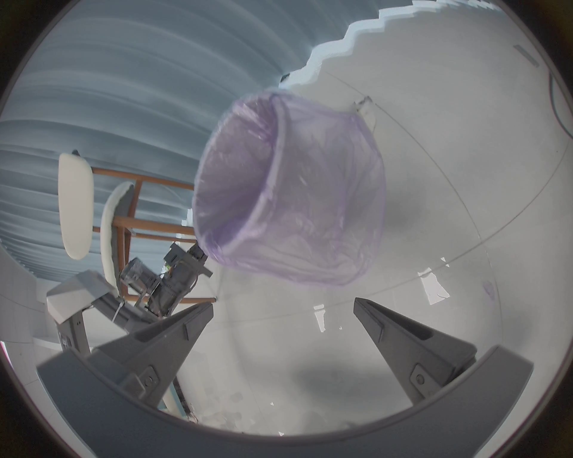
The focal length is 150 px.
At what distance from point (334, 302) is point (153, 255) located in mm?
1892

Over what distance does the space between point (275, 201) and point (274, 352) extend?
0.477m

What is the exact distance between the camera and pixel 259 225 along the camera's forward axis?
0.446 ft

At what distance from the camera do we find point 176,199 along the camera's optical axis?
2.785 feet

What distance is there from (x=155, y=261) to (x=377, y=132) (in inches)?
87.07

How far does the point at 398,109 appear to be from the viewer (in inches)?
9.49

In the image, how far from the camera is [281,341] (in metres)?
0.379

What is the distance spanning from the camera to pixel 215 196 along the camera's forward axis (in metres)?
0.254

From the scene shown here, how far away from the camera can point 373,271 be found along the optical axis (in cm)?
25.8

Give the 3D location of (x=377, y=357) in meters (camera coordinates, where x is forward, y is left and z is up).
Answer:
(0.217, -0.180, -0.251)

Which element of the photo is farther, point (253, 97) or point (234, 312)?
point (234, 312)

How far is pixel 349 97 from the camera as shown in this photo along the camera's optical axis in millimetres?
311

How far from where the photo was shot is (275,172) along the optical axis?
4.41 inches

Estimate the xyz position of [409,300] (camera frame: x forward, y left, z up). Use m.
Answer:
(0.206, -0.213, -0.121)

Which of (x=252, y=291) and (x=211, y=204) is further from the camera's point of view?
(x=252, y=291)

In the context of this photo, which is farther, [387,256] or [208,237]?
[387,256]

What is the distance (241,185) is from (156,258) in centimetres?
188.2

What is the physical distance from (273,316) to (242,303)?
167 millimetres

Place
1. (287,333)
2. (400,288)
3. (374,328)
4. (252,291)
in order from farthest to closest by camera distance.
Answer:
1. (252,291)
2. (287,333)
3. (400,288)
4. (374,328)

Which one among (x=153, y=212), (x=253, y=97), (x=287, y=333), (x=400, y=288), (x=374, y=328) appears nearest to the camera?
(x=374, y=328)

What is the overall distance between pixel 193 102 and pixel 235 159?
47.6cm

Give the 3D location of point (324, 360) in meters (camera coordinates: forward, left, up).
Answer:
(0.287, -0.092, -0.308)

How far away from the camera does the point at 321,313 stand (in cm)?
31.7
